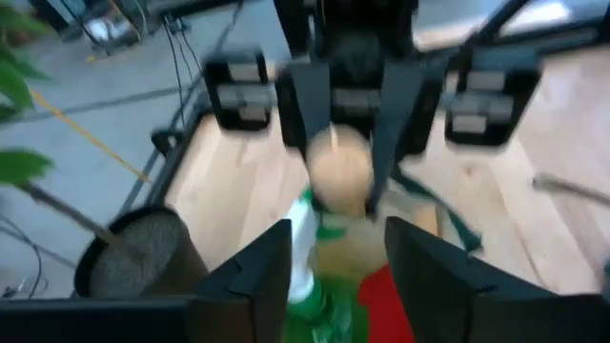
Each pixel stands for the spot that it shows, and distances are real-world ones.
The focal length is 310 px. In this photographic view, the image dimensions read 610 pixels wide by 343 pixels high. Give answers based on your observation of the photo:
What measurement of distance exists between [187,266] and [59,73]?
5.000 metres

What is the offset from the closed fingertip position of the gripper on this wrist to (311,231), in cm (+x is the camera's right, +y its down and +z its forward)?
(-0.8, 2.1, 11.2)

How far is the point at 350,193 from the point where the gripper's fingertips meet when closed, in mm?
21

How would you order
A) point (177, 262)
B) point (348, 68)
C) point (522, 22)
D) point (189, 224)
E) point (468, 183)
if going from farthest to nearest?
point (522, 22), point (189, 224), point (468, 183), point (177, 262), point (348, 68)

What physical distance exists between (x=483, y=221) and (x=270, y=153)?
1.072 ft

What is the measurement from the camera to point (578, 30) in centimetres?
52.5

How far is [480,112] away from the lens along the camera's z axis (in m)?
0.179

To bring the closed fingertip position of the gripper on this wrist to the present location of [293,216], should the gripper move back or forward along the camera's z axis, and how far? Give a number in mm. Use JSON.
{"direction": "forward", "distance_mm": 107}

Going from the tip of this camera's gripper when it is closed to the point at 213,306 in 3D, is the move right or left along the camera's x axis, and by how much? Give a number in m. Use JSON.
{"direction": "left", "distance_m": 0.023}

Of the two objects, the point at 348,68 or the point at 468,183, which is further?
the point at 468,183

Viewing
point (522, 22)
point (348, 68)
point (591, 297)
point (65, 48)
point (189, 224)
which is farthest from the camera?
point (65, 48)

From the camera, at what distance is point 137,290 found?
0.296 m

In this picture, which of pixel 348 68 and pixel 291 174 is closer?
pixel 348 68

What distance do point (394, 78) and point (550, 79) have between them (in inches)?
18.45

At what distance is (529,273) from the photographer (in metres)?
0.295

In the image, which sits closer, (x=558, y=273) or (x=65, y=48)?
(x=558, y=273)

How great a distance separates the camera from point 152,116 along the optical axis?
2.561 metres

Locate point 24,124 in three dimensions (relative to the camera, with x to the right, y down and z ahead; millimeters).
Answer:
(-2949, -530, 3177)

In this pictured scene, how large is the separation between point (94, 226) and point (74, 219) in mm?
19

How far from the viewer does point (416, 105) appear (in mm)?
157

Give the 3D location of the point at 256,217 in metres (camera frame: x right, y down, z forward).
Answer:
(-0.071, 0.060, 0.434)

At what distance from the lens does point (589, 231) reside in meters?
0.307

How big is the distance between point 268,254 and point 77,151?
307.2 centimetres

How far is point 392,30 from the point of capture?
7.24 inches

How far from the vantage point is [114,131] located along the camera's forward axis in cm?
257.2

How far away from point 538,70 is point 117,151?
105.84 inches

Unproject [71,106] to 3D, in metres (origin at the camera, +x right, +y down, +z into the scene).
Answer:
(-2.441, -0.714, 3.160)
